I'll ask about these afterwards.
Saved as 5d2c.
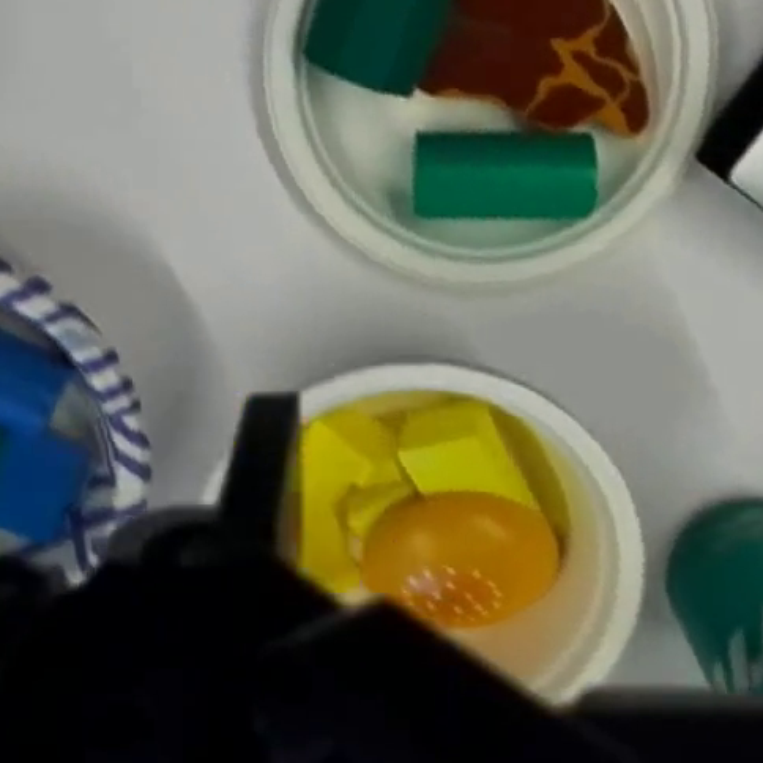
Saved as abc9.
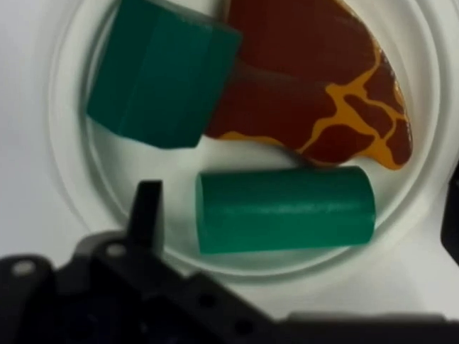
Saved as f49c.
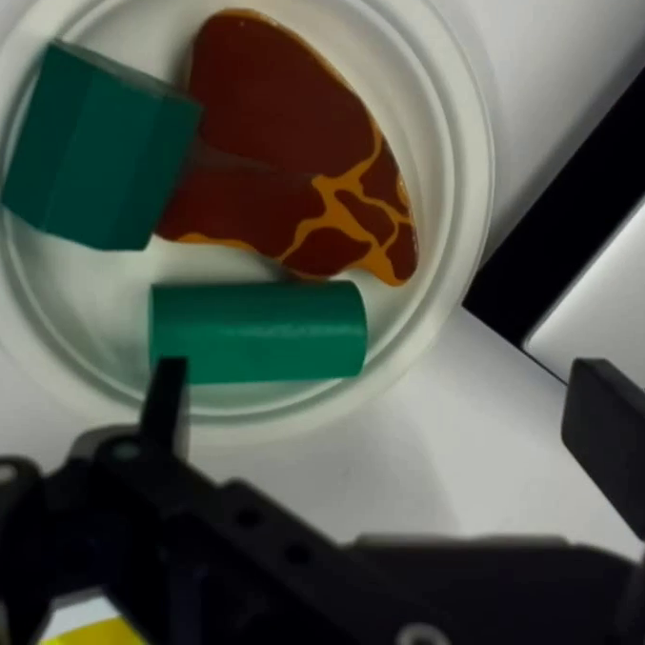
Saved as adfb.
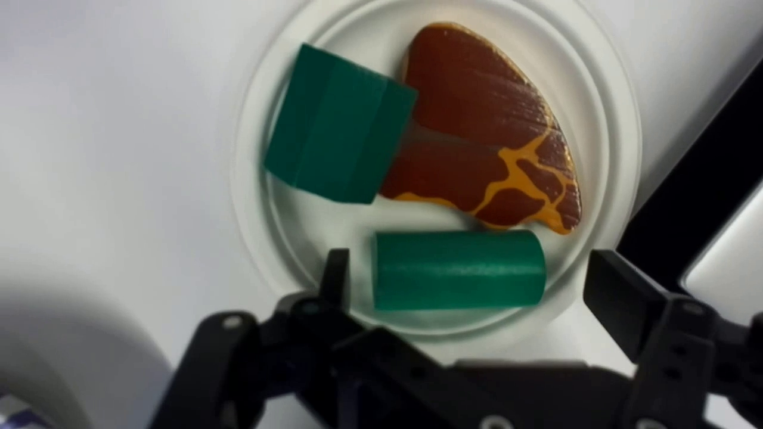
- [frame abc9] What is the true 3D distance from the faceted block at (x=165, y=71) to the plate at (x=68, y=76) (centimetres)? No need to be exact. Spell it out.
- Four centimetres
